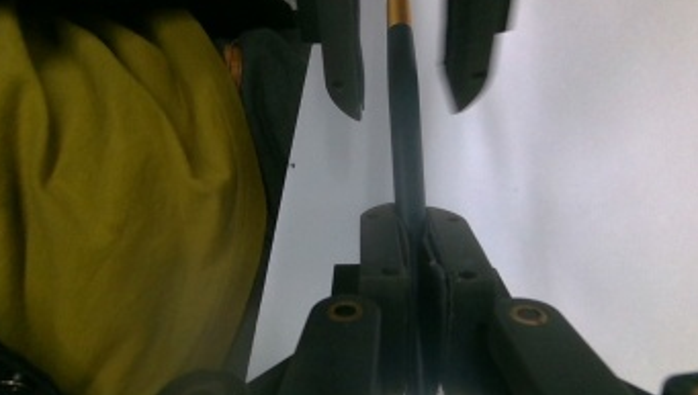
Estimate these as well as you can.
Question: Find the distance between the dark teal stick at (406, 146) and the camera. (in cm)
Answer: 10.3

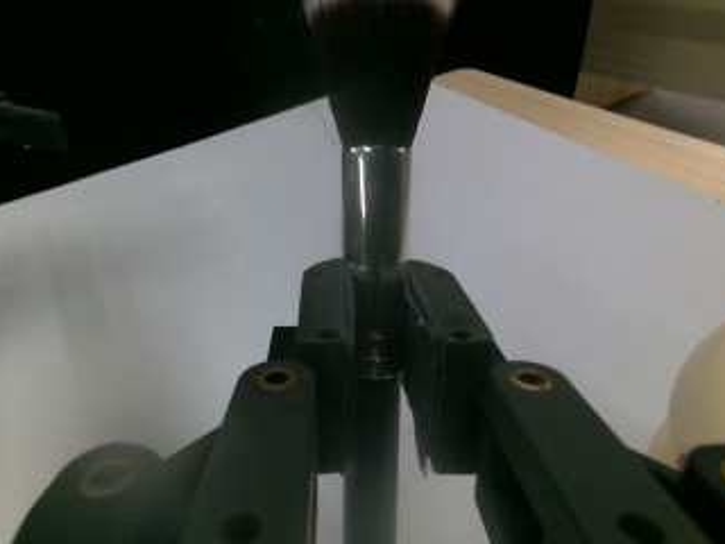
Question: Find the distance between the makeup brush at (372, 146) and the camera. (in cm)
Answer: 8.1

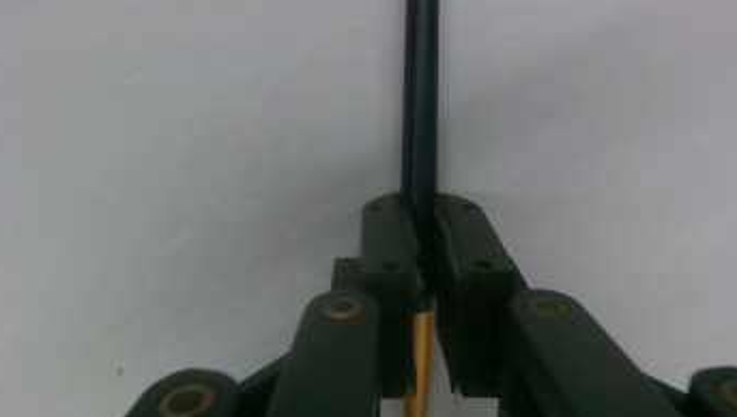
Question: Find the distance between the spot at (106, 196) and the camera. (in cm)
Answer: 10.6

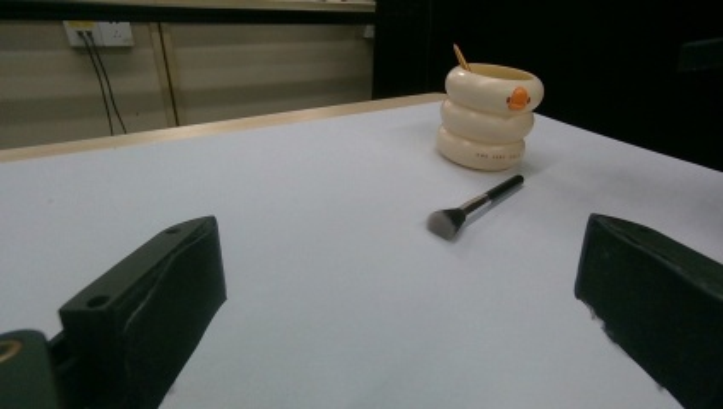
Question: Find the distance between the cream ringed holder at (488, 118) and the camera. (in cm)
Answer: 37.7

